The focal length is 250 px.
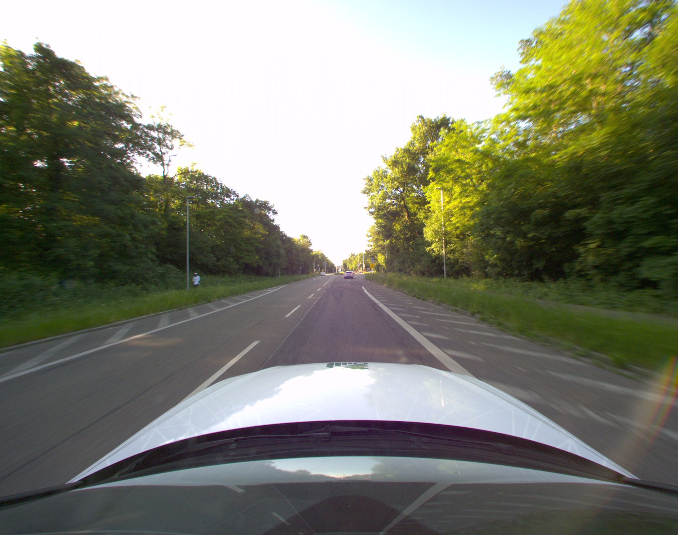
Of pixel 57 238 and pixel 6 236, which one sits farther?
pixel 57 238

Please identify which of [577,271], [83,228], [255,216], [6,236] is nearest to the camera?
[577,271]

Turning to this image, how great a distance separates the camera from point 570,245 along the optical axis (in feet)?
35.7

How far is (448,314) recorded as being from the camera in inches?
359

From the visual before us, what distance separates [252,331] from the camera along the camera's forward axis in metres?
6.73

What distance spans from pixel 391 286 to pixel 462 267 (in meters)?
6.30

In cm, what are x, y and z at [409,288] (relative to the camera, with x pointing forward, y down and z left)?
(1757, 154, -454)

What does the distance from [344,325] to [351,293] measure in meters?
10.4

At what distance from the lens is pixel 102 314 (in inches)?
368

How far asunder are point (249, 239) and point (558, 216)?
3748 cm

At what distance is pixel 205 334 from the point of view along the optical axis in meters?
6.71

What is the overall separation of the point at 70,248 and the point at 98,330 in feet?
34.6

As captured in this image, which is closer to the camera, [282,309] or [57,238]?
[282,309]

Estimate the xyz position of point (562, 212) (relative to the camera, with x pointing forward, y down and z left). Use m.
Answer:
(10.36, -2.16, -8.94)

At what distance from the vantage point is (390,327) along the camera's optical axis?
699cm

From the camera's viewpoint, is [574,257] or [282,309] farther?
[574,257]

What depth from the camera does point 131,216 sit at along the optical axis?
697 inches

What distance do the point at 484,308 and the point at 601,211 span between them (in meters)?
5.98

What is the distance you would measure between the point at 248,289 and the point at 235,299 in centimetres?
596

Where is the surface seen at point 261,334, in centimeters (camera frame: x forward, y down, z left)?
(638, 170, 207)

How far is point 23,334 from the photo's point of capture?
698 cm

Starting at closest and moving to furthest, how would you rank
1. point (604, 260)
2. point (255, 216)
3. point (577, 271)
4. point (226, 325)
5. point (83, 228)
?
point (226, 325) < point (604, 260) < point (577, 271) < point (83, 228) < point (255, 216)

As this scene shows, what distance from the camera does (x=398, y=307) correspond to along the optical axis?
424 inches
